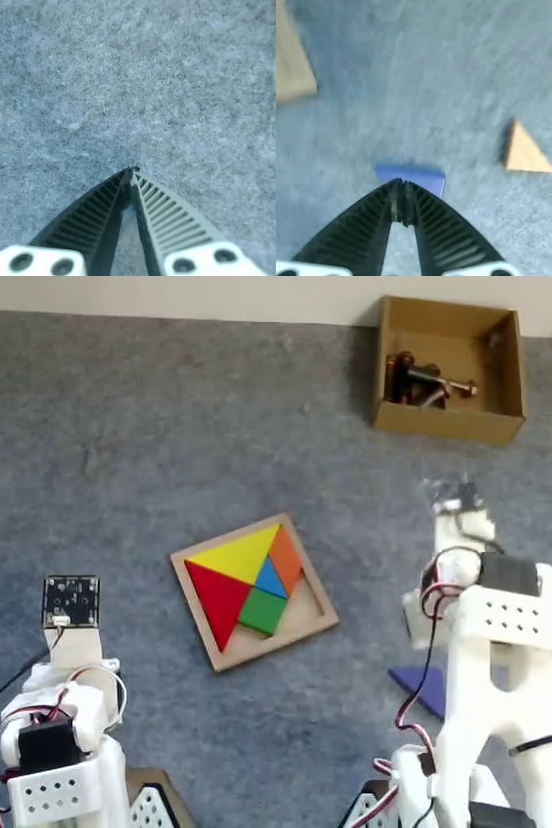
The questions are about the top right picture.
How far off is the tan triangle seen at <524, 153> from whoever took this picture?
Around 17.2 centimetres

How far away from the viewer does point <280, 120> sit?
Around 17.7 centimetres

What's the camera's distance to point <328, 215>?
Around 19.5 centimetres

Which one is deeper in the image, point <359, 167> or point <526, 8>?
Point <359, 167>

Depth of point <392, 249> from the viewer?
Around 20.2 centimetres

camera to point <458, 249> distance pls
Around 8.5 centimetres

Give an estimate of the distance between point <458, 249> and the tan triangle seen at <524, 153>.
Around 10.7 centimetres

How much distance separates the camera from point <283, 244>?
Around 20.2 centimetres

